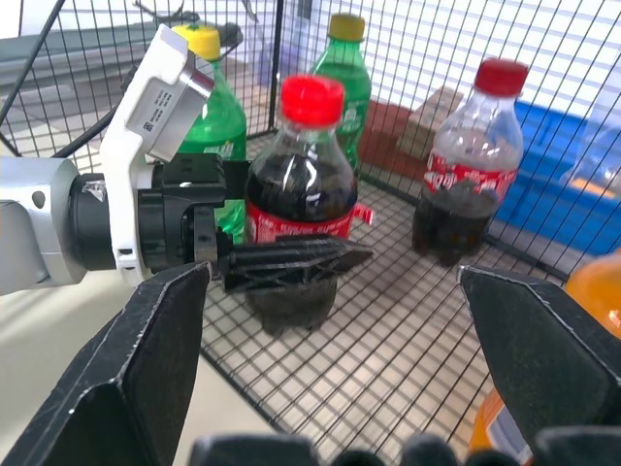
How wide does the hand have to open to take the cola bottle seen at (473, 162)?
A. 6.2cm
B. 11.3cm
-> A
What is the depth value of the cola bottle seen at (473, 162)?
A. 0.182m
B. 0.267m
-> B
